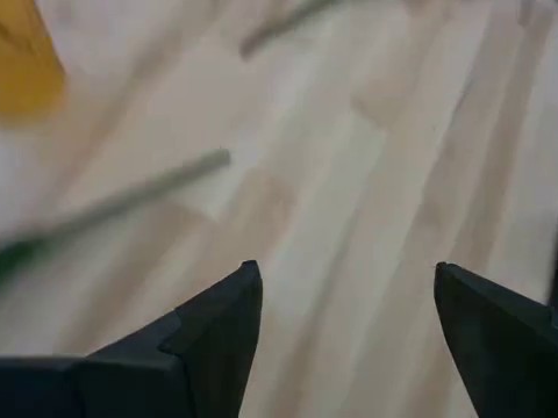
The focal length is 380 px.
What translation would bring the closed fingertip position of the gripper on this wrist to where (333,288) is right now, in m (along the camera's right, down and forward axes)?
(0.019, 0.038, 0.165)

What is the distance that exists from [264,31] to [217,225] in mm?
169

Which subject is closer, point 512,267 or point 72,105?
point 72,105

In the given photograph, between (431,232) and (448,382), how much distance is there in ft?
0.379

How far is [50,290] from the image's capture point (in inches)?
9.53

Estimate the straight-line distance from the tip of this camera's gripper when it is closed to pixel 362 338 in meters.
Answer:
0.181

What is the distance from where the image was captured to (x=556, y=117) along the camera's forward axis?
357mm

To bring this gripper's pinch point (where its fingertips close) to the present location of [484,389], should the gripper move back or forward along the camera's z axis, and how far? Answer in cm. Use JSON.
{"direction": "back", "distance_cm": 3.1}

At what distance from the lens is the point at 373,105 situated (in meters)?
0.319

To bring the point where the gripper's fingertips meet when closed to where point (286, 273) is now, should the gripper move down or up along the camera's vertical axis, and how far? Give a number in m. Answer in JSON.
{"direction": "down", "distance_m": 0.026}

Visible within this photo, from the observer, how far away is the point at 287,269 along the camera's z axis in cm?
27.1

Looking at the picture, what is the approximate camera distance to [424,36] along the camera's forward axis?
35.0cm

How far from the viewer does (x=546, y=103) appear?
1.180ft

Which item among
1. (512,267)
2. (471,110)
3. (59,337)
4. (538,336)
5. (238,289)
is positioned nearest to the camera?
(538,336)

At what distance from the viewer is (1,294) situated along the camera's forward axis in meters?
0.237

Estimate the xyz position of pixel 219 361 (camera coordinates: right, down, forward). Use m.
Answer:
(-0.011, 0.030, 0.074)

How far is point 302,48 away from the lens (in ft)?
1.051

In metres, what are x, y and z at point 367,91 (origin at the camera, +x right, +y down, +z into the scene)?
(0.078, -0.103, 0.322)

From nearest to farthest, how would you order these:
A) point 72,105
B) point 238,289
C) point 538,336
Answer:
point 538,336 < point 238,289 < point 72,105

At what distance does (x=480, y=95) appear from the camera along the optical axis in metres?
0.345

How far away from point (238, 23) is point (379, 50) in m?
0.126

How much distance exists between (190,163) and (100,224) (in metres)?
0.071

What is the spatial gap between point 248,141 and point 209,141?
2.8 cm

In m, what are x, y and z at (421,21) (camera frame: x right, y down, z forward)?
(0.139, -0.183, 0.354)

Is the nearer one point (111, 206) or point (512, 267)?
point (111, 206)

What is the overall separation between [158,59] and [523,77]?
0.349 meters
